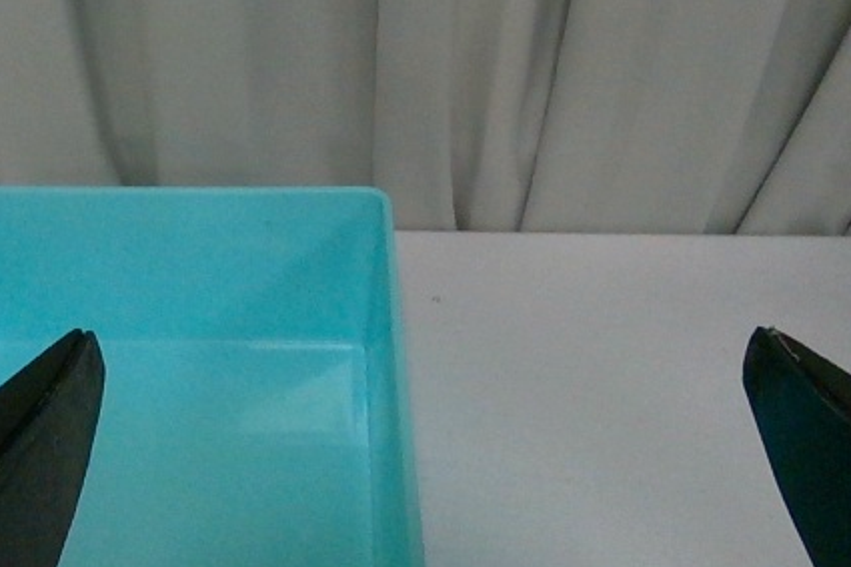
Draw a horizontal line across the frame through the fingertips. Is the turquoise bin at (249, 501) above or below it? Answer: below
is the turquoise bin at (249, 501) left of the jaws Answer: yes
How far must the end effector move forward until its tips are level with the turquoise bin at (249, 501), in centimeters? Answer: 16.5
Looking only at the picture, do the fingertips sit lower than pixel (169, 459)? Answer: no
